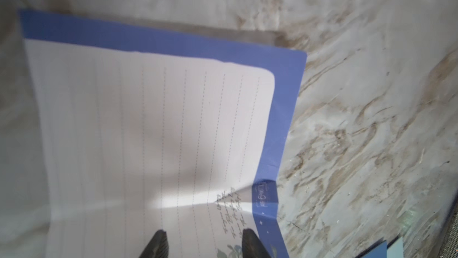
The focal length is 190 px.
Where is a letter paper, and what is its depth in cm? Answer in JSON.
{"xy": [144, 133], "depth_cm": 9.2}
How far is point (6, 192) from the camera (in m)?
0.080
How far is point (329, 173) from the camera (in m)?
0.146
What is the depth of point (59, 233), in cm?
9.1
